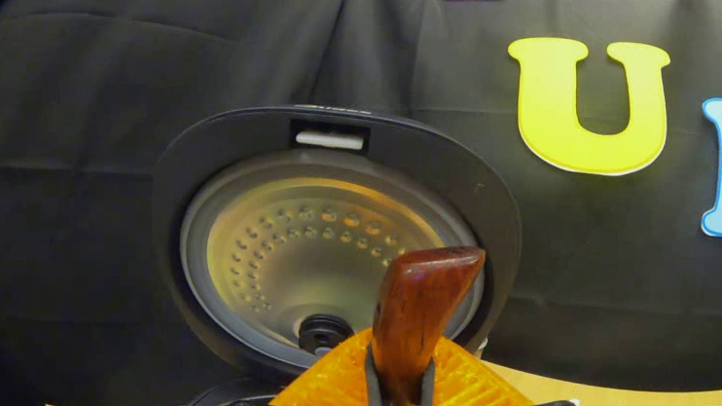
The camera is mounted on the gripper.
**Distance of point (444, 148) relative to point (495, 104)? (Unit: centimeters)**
50.3 centimeters.

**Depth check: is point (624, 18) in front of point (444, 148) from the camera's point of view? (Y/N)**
N.

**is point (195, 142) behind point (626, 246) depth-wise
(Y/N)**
N.

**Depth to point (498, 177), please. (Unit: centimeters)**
12.7 centimeters.

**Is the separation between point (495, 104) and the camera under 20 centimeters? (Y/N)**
N.

